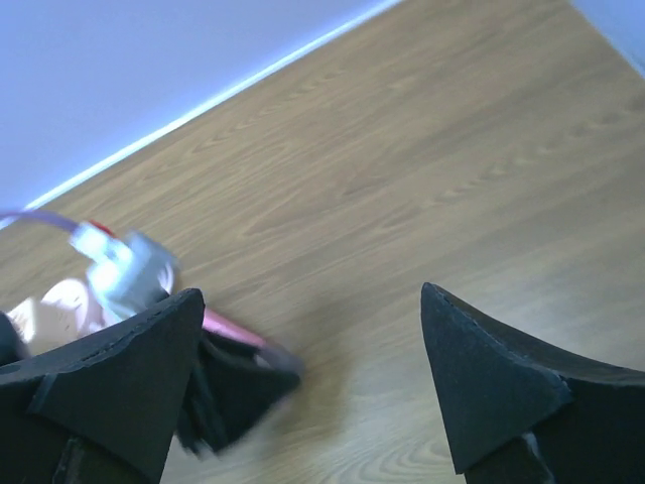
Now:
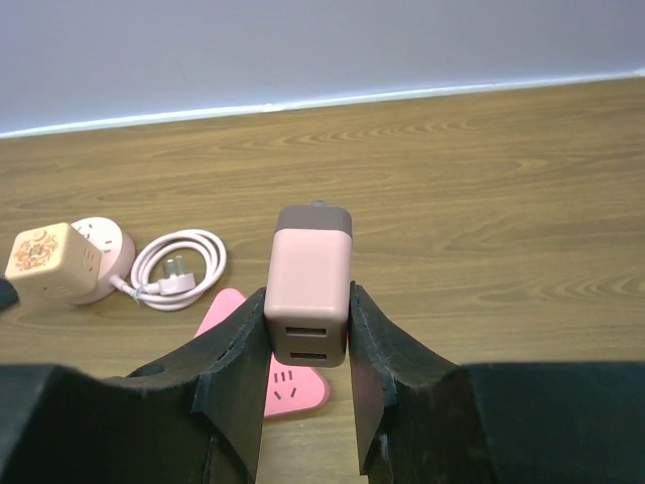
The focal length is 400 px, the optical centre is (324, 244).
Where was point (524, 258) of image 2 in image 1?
[413, 176]
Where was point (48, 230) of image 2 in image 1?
[18, 310]
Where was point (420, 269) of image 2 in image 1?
[329, 221]
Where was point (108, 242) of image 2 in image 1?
[76, 299]
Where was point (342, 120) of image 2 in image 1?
[234, 111]
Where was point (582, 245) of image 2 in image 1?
[460, 143]
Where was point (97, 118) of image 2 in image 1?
[40, 195]
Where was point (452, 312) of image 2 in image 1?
[362, 248]
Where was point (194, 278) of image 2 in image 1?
hidden
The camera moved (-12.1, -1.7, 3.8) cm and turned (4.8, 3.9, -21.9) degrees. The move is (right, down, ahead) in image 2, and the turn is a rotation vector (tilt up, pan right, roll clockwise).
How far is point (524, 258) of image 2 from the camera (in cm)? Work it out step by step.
In image 1: (413, 176)
Lens distortion: small
With the camera's turn undone = (413, 176) rotated by (-4.8, -3.9, 21.9) degrees = (397, 242)
Disparity in x = 397 - 524 = -127 px
Pixels from centre = 397 - 324 = 73 px
Depth = (focal length × move right - pixels from centre × move ahead) / disparity = (400 × (-12.1) - 73 × 3.8) / (-127) = (-4840 - 277.4) / (-127) = -5117.4 / (-127) = 40.3 cm
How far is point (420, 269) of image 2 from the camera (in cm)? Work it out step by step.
In image 1: (329, 221)
Lens distortion: small
With the camera's turn undone = (329, 221) rotated by (-4.8, -3.9, 21.9) degrees = (304, 252)
Disparity in x = 304 - 420 = -116 px
Pixels from centre = 304 - 324 = -20 px
Depth = (focal length × move right - pixels from centre × move ahead) / disparity = (400 × (-12.1) - (-20) × 3.8) / (-116) = (-4840 - (-76)) / (-116) = -4764 / (-116) = 41.1 cm
